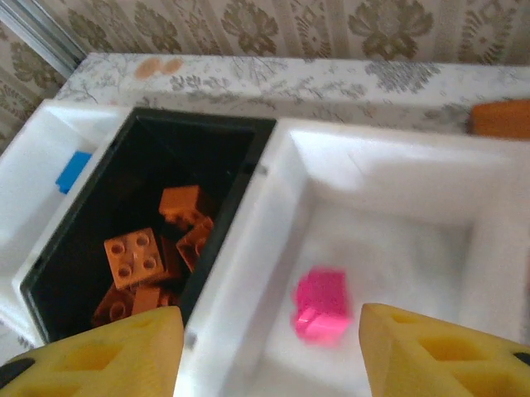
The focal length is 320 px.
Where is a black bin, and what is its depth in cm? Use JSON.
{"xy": [162, 149], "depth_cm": 25.5}
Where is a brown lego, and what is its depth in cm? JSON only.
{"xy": [190, 246], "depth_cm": 23.0}
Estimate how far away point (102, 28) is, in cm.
44.9
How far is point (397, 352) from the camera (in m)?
0.069
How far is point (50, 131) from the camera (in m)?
0.293
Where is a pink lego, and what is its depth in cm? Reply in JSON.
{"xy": [323, 318], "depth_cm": 16.0}
